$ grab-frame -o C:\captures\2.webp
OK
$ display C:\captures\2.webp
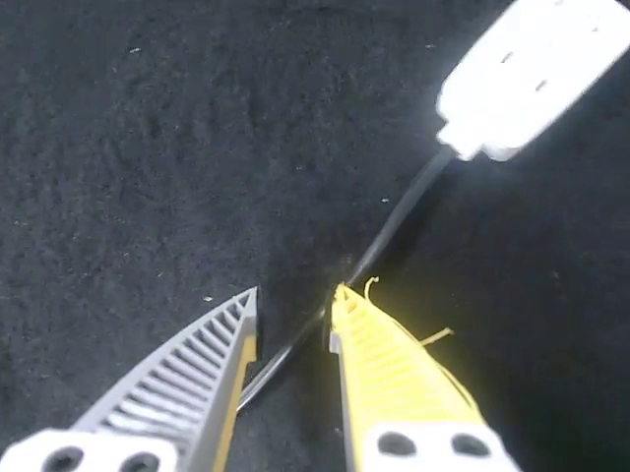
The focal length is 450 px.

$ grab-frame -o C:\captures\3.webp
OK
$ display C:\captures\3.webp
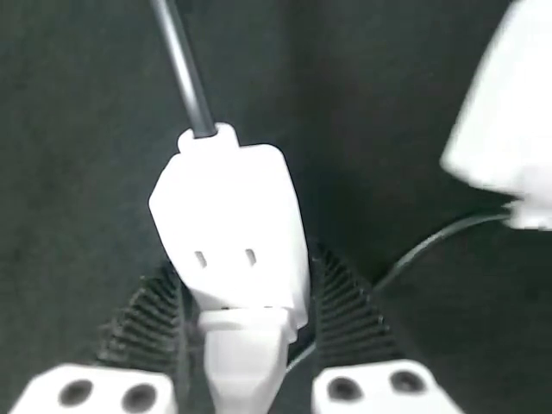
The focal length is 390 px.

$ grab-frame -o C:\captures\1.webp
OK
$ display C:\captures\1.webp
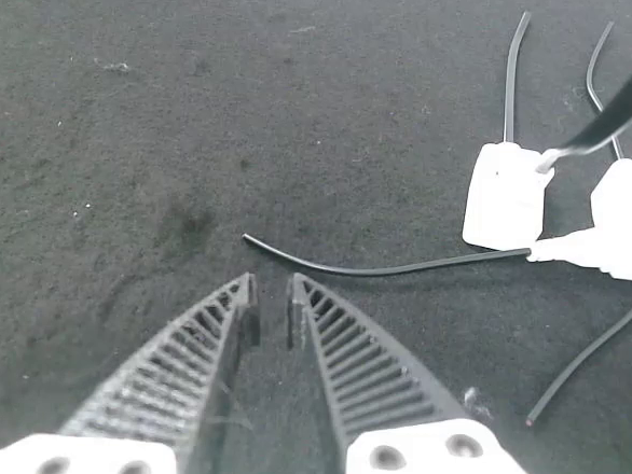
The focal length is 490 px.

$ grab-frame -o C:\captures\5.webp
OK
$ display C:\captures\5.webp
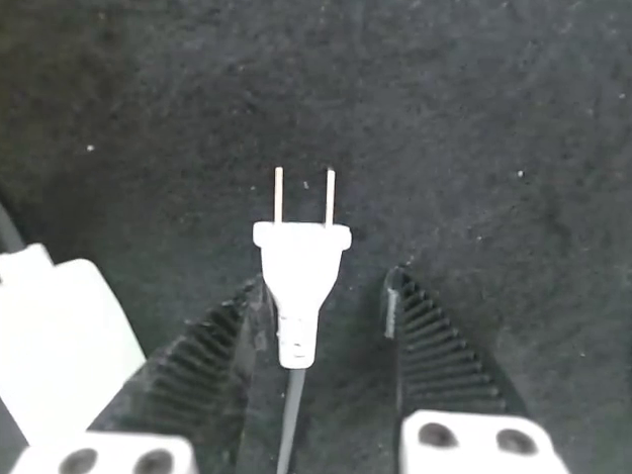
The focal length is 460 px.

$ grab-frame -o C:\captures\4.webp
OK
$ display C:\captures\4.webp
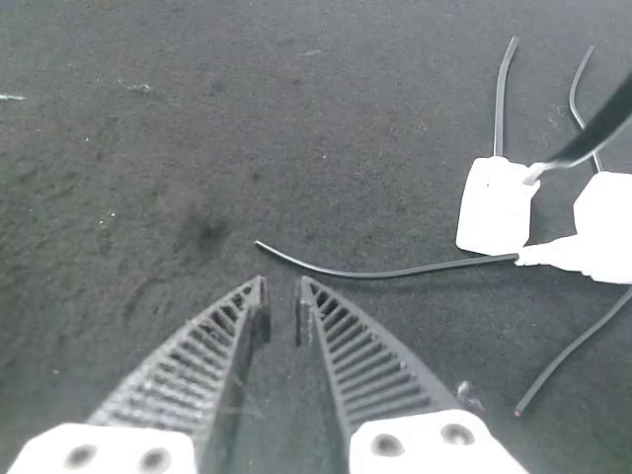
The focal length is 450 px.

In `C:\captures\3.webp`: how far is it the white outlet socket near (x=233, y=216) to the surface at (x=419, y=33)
Approx. 7.1 centimetres.

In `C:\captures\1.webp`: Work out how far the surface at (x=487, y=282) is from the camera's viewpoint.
Approx. 21.2 centimetres.

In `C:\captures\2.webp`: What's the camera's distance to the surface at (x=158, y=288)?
Approx. 14.7 centimetres.

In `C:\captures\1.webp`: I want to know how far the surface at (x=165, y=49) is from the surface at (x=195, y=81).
Approx. 3.8 centimetres.

